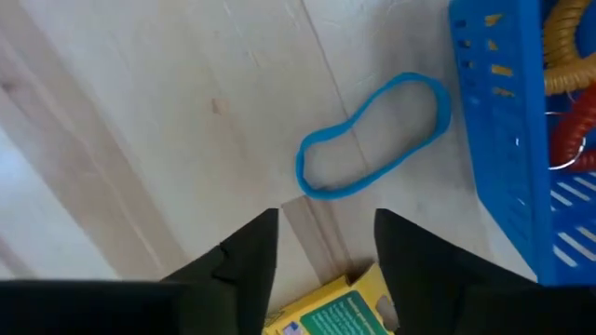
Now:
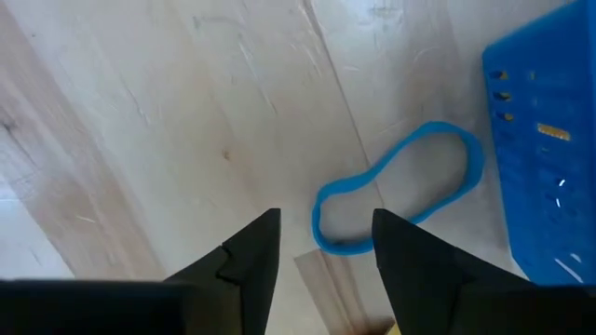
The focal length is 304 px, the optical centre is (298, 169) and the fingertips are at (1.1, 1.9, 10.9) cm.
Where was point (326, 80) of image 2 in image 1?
[304, 33]
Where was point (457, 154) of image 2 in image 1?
[428, 102]
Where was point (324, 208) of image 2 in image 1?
[307, 156]
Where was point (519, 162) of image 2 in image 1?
[480, 113]
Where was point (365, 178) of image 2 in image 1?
[344, 126]
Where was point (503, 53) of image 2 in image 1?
[466, 4]
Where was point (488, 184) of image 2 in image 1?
[456, 131]
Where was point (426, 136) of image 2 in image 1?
[400, 86]
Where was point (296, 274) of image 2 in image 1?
[284, 220]
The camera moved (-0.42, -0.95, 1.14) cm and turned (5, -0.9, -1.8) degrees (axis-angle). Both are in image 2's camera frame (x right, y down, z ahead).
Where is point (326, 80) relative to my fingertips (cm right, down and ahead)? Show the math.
Match in image 1: (304, 33)
Lens distortion: small
Corrected for the turn = (304, 33) rotated by (-5, 0.9, 1.8) degrees = (312, 64)
Shift in y = 64 - 80 = -16 px
Pixels from centre = 64 - 169 = -105 px
Depth = (focal length * move down - pixels from centre * move ahead) / shift = (304 * (-0.95) - (-105) * 1.14) / (-16) = (-288.8 - (-119.7)) / (-16) = -169.1 / (-16) = 10.6 cm
Right of the camera = (x - centre x) * depth / focal length = (326 - 298) * 10.6 / 304 = 1.0 cm
Down from the camera = (y - centre y) * depth / focal length = (80 - 169) * 10.6 / 304 = -3.1 cm
From the fingertips = (right, down, depth) - fingertips = (1.0, -3.1, 10.6) - (1.1, 1.9, 10.9) = (-0.1, -5.0, -0.3) cm
Between the fingers? no
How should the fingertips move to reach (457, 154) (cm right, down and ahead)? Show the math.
Match in image 1: (428, 102)
Lens distortion: small
Corrected for the turn = (428, 102) rotated by (-5, 0.9, 1.8) degrees = (433, 133)
Shift in x = 433 - 457 = -24 px
Pixels from centre = 433 - 298 = 135 px
Depth = (focal length * move right - pixels from centre * move ahead) / shift = (304 * (-0.42) - 135 * 1.14) / (-24) = (-127.68 - 153.9) / (-24) = -281.58 / (-24) = 11.7 cm
Right of the camera = (x - centre x) * depth / focal length = (457 - 298) * 11.7 / 304 = 6.1 cm
Down from the camera = (y - centre y) * depth / focal length = (154 - 169) * 11.7 / 304 = -0.6 cm
From the fingertips = (right, down, depth) - fingertips = (6.1, -0.6, 11.7) - (1.1, 1.9, 10.9) = (5.0, -2.5, 0.8) cm
Between the fingers? no
